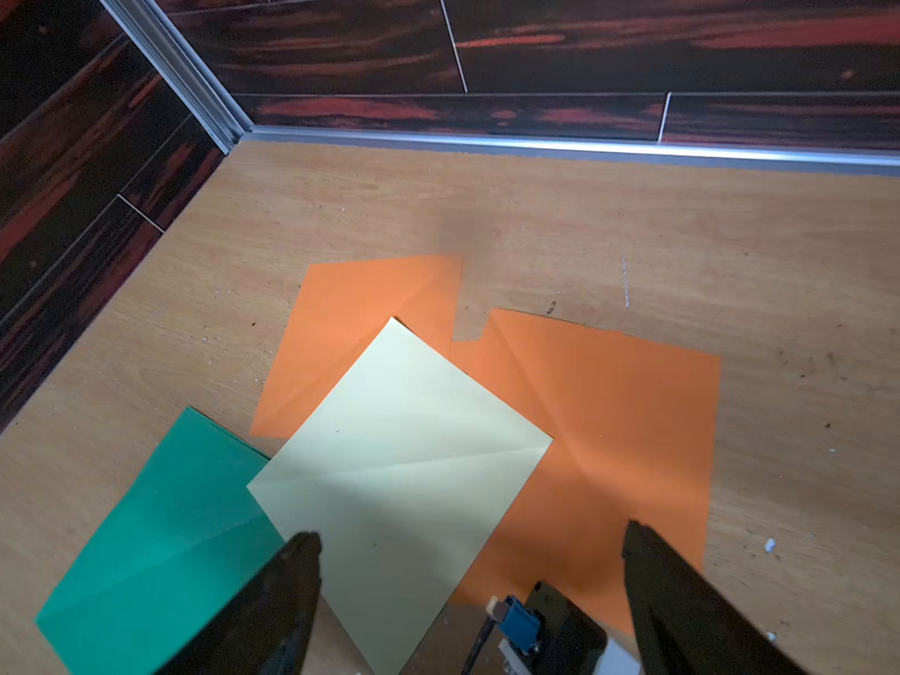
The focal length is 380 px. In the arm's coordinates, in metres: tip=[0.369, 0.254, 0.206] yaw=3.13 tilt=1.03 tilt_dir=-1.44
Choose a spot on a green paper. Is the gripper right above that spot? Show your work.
Green paper: at (167, 538)
Spot straight below the gripper: (530, 572)
Offset right in the image ≈ -0.314 m
Offset up in the image ≈ 0.024 m
Image right, in the arm's axes = (cos(yaw), sin(yaw)) = (cos(3.13), sin(3.13)) = (-1.000, 0.012)
Image up, in the arm's axes = (-sin(yaw), cos(yaw)) = (-0.012, -1.000)
Move = offset right * image right + offset up * image up = -0.314 * (-1.000, 0.012) + 0.024 * (-0.012, -1.000) = (0.314, -0.028) m
Target = tip + move = (0.369, 0.254) + (0.314, -0.028) = (0.683, 0.226) m
Distance to move = sqrt(0.314^2 + (-0.028)^2) = 0.315 m
Lined up (within 0.02 m)? 0.315 >= 0.02, so no
